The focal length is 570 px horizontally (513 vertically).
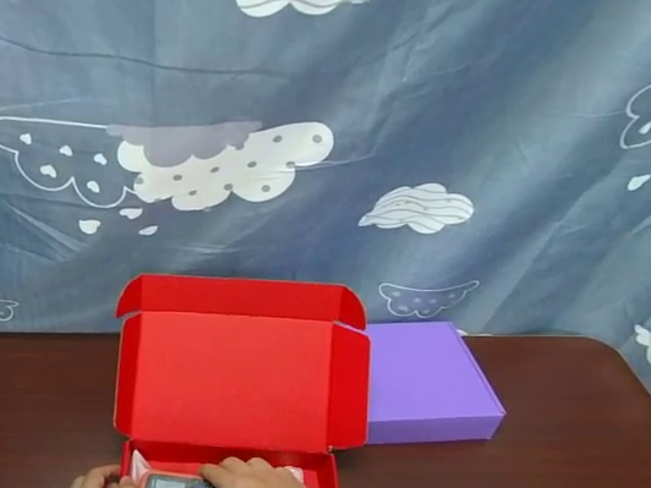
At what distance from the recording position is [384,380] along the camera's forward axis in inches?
28.44

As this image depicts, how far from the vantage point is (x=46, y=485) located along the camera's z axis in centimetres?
55.6

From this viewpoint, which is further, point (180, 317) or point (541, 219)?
point (541, 219)

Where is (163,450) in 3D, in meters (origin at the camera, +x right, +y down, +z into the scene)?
(-0.174, 0.256, 0.591)

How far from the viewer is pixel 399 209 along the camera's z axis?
0.746 metres

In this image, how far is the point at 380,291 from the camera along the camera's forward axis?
0.813m

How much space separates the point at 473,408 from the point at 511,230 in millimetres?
240

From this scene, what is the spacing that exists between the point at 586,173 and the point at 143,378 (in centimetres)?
54.8

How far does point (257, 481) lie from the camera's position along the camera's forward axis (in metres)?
0.515

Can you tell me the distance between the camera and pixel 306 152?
0.578 metres

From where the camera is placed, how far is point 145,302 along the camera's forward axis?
0.618m

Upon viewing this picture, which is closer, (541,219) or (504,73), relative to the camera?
(504,73)

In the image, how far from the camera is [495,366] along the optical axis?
0.918 metres

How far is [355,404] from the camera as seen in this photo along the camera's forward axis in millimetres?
614

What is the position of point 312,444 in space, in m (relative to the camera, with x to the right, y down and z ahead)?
(-0.010, 0.245, 0.620)

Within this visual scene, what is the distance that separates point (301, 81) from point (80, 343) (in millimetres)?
524

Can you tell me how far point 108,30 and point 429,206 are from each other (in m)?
0.440

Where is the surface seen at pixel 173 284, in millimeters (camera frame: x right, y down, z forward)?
(-168, 48, 629)

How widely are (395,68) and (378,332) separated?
14.39 inches

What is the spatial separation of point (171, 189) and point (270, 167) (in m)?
0.101

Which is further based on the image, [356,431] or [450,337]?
[450,337]
